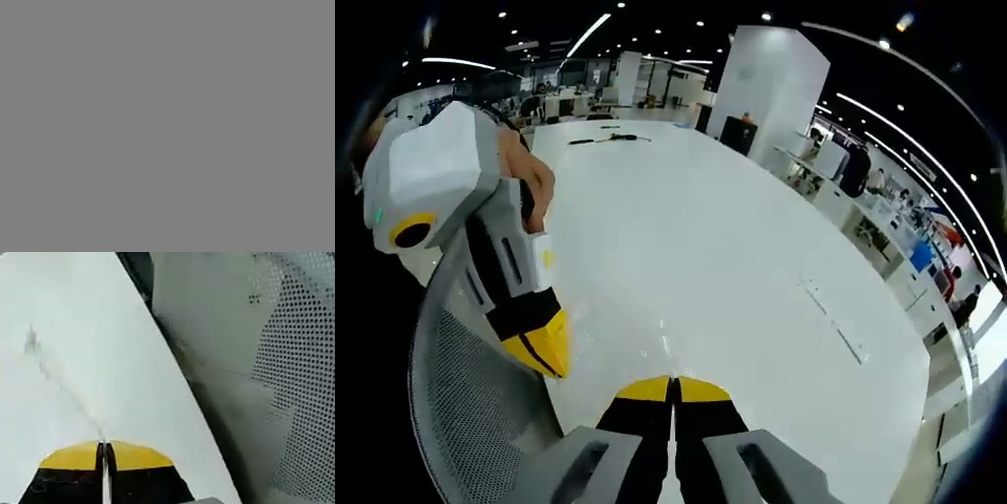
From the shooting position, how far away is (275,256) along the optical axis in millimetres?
165

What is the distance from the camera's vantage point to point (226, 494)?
0.235m

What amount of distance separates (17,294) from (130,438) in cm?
41.4

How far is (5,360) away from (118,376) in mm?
235

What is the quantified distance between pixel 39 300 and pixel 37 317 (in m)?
0.046

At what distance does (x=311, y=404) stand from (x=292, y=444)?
1.73 inches

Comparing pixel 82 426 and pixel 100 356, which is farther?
pixel 100 356

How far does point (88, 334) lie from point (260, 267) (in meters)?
0.266

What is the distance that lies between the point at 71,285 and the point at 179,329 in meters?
0.242

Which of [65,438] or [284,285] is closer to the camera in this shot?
[284,285]

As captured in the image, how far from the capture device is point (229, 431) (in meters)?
0.272

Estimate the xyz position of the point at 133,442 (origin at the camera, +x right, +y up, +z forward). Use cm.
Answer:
(-3.5, -7.3, 28.2)

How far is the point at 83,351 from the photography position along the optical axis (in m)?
0.350

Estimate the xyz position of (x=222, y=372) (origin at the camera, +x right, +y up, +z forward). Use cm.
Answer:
(5.9, 0.4, 27.0)

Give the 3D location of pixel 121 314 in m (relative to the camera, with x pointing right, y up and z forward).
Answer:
(-0.066, 0.092, 0.358)

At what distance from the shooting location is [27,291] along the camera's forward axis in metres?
0.456

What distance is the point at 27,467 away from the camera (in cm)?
29.7

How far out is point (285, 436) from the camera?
0.697 ft

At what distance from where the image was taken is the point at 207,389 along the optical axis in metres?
0.298

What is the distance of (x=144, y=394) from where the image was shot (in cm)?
30.1

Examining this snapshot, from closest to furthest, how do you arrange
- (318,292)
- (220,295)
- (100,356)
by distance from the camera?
(318,292), (220,295), (100,356)

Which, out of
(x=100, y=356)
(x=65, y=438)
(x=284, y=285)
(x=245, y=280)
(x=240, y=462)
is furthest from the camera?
(x=100, y=356)

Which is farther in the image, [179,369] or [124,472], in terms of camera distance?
[179,369]
